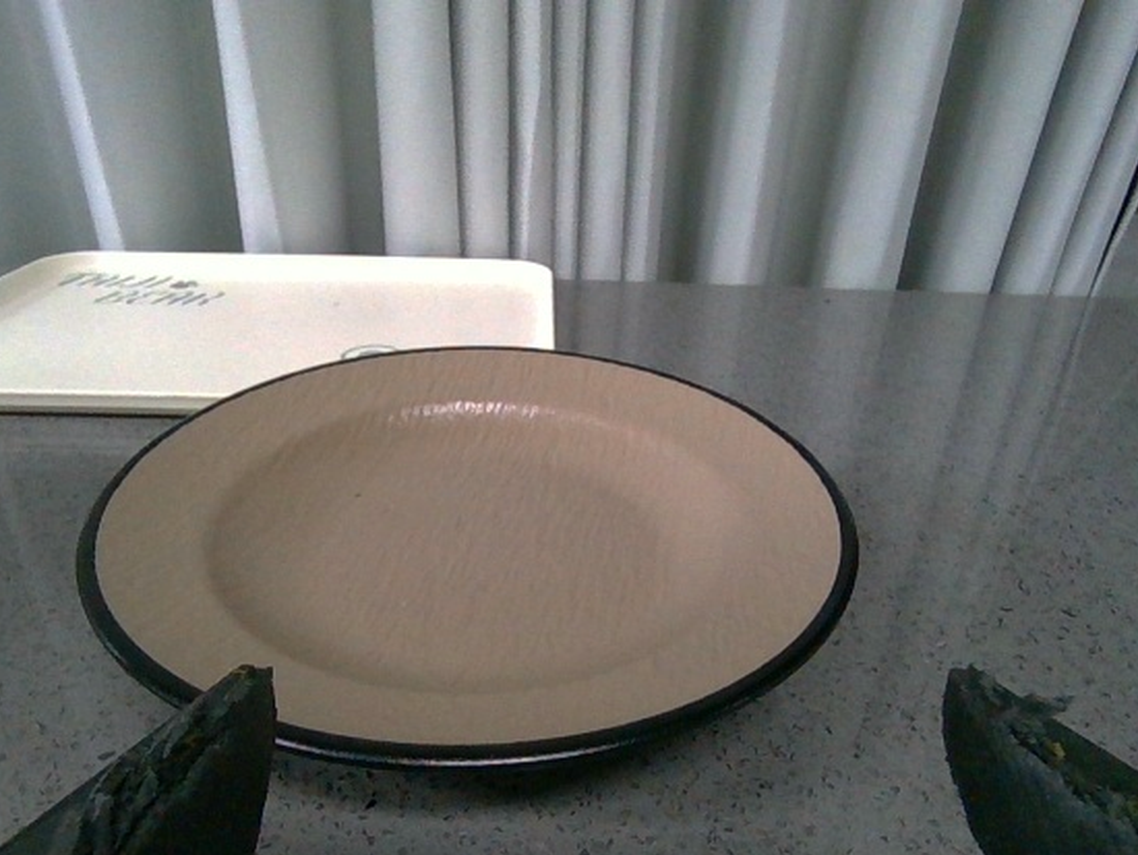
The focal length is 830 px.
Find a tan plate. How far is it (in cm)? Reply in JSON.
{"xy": [489, 557], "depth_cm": 26.9}
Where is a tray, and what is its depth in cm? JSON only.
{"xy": [102, 332], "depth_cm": 50.9}
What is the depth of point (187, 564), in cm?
22.7
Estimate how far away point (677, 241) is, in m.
0.648
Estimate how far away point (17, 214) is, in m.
0.666
